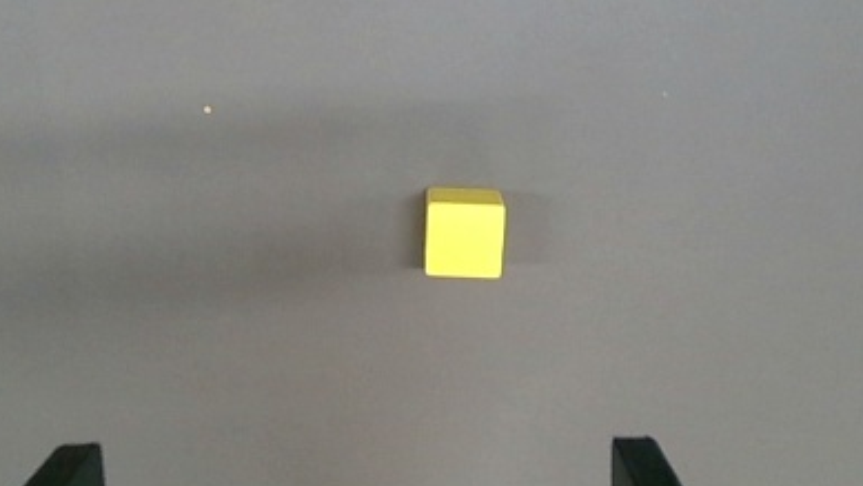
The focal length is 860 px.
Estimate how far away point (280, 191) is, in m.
0.593
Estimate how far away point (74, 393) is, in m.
0.625
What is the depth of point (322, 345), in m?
0.615
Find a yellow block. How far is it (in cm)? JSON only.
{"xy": [462, 216], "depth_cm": 54.5}
